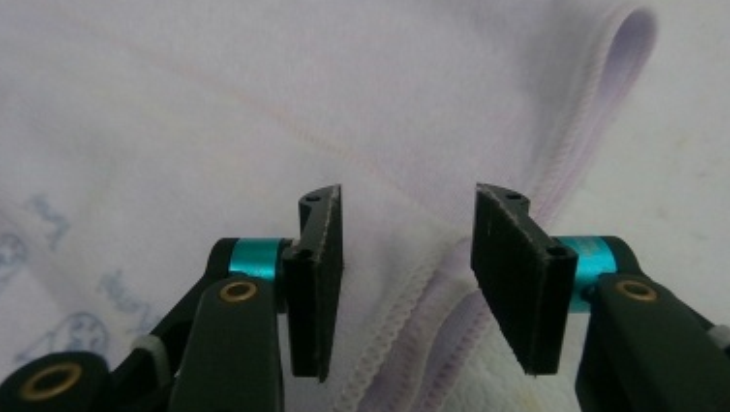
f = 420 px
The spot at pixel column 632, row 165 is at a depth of 14.2 cm.
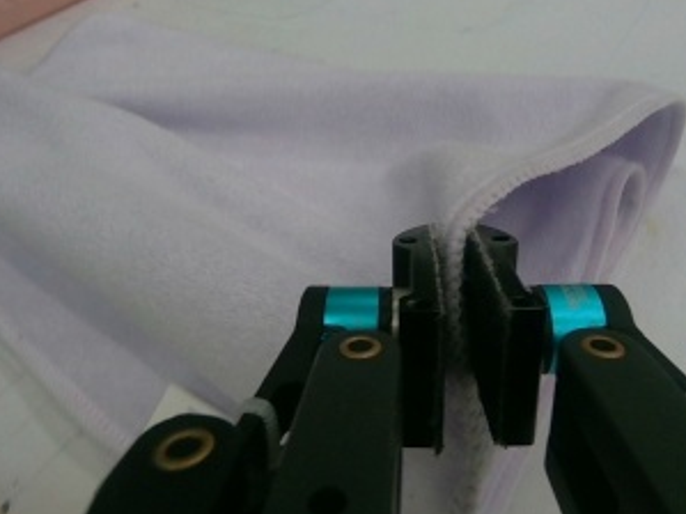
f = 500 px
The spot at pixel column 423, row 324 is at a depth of 7.7 cm.
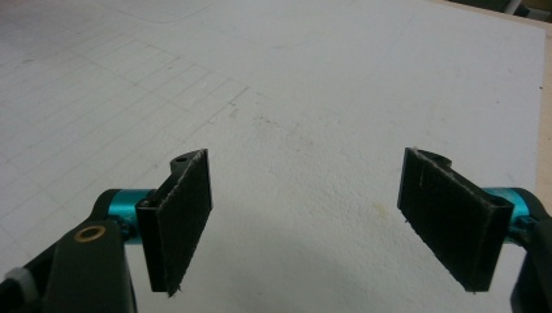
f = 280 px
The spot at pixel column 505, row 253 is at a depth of 13.5 cm.
